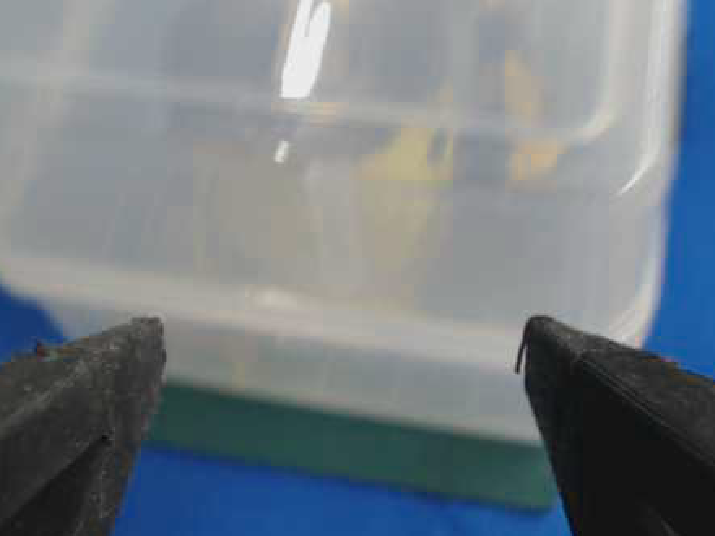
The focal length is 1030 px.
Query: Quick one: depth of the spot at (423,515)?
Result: about 30.4 centimetres
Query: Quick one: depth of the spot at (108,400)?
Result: about 13.9 centimetres
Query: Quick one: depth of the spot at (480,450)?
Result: about 31.3 centimetres
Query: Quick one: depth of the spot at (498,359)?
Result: about 25.5 centimetres
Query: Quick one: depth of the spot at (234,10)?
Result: about 40.7 centimetres
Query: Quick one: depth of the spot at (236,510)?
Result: about 30.8 centimetres
